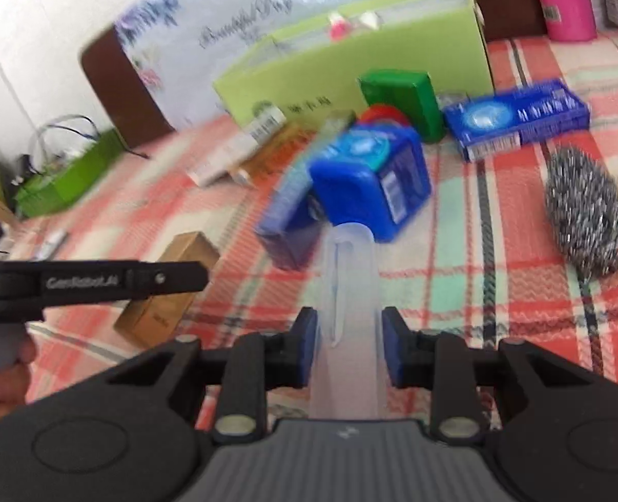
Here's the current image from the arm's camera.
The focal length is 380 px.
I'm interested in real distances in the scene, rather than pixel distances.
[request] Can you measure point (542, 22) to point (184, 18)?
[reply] Roughly 20.8 in in a straight line.
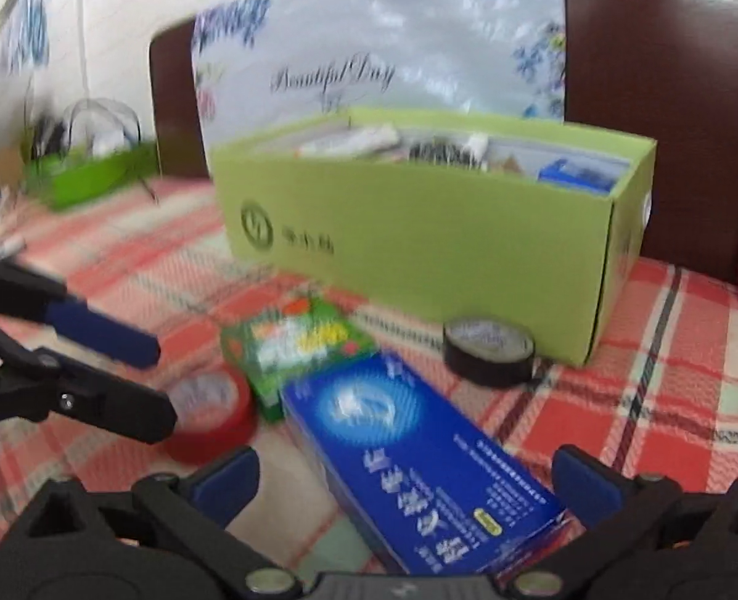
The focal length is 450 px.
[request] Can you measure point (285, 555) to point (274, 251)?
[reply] Roughly 8.7 in in a straight line.
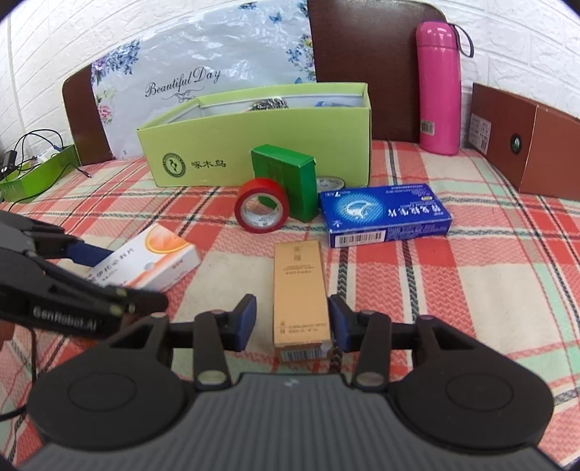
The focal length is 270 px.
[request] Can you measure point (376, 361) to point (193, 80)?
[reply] Roughly 19.6 in in a straight line.
